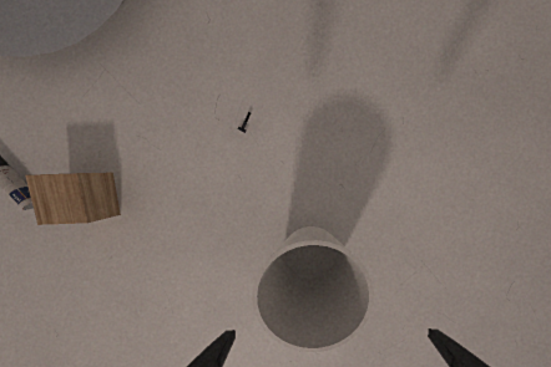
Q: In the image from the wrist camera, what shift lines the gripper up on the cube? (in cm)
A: Left by 19.2 centimetres, up by 5.6 centimetres.
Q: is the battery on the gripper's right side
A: Nope.
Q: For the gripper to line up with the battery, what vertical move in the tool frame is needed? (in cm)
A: Up by 6.8 centimetres.
